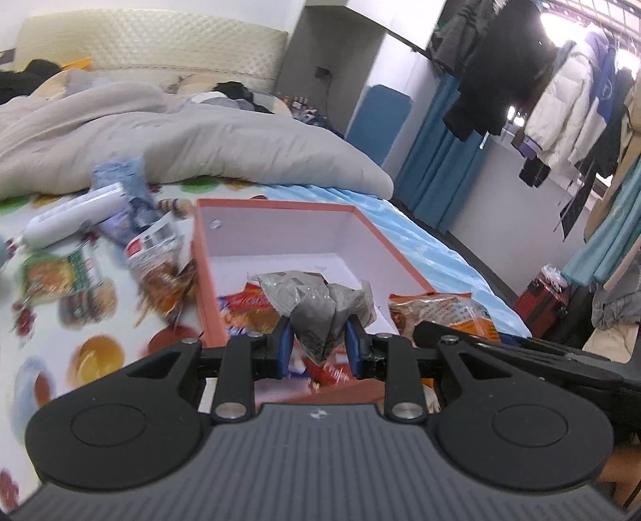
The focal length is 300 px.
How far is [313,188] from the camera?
2.817ft

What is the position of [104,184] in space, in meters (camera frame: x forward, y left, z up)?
(0.482, 0.438, 0.136)

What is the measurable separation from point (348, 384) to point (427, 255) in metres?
0.586

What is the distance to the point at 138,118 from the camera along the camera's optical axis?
0.619 meters

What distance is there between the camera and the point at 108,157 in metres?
0.512

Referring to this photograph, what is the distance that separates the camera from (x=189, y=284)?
394mm

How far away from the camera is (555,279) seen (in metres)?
1.315

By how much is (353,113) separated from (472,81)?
92.4 centimetres

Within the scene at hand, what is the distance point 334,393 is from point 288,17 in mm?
2198

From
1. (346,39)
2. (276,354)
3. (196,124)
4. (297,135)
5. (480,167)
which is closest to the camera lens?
(276,354)

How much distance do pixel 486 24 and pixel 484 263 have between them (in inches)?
68.96

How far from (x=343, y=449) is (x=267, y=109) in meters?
1.601

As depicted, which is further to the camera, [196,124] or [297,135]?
[297,135]

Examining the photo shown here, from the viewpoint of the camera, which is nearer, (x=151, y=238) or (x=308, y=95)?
(x=151, y=238)

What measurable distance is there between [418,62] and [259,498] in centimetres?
233.1

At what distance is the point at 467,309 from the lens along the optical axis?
7.73 inches

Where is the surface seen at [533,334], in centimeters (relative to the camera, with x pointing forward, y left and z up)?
(133.4, -120.6, -47.5)

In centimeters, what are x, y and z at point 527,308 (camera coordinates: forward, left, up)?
(137.0, -116.0, -32.4)

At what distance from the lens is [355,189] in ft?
3.042

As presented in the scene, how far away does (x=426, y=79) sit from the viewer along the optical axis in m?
1.903

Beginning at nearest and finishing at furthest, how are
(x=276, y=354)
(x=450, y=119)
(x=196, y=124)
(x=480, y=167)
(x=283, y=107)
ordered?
(x=276, y=354), (x=196, y=124), (x=450, y=119), (x=283, y=107), (x=480, y=167)

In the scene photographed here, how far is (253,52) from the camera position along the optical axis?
5.256ft

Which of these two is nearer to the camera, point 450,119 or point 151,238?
point 151,238
